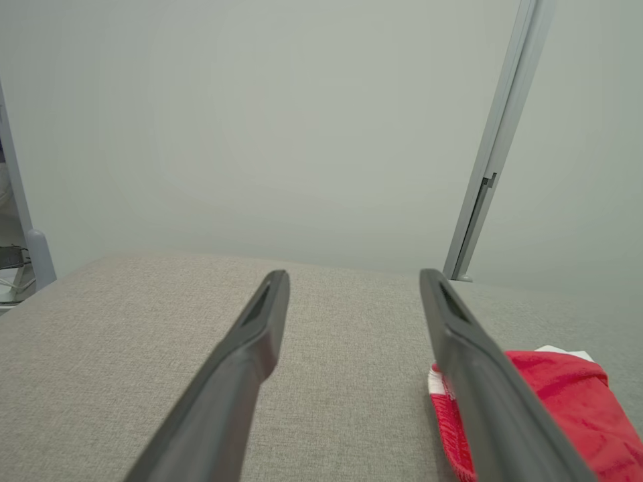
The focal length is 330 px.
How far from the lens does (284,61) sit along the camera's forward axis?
0.638m

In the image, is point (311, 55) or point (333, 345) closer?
point (333, 345)

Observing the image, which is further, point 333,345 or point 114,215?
point 114,215

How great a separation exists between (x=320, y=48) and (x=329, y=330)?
532 mm

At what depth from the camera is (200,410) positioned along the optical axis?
6.2 cm

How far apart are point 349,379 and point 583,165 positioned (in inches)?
29.58

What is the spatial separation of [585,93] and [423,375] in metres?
0.711

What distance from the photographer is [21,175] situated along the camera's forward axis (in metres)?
0.758

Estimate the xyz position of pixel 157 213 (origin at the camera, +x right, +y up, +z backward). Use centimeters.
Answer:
(-35.7, 6.1, -77.5)

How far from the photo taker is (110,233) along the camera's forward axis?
2.634 feet

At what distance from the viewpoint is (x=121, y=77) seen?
26.30 inches

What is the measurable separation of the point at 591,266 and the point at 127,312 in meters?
0.987

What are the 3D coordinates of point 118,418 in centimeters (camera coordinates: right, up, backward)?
(-14.4, -12.7, -24.2)

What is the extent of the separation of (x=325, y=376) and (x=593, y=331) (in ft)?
1.191

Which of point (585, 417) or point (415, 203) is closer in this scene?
point (585, 417)

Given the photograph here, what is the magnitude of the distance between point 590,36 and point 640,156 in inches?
11.77

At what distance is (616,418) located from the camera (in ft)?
0.698

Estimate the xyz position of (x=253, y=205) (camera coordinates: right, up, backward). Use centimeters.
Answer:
(-14.6, 7.9, -75.6)

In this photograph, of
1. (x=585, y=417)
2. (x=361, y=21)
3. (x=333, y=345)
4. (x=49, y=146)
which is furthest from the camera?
(x=49, y=146)

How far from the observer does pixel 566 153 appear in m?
0.669

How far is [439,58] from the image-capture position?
0.615 m

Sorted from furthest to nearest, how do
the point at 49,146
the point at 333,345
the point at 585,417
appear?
the point at 49,146, the point at 333,345, the point at 585,417

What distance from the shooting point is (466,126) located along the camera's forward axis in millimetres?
660
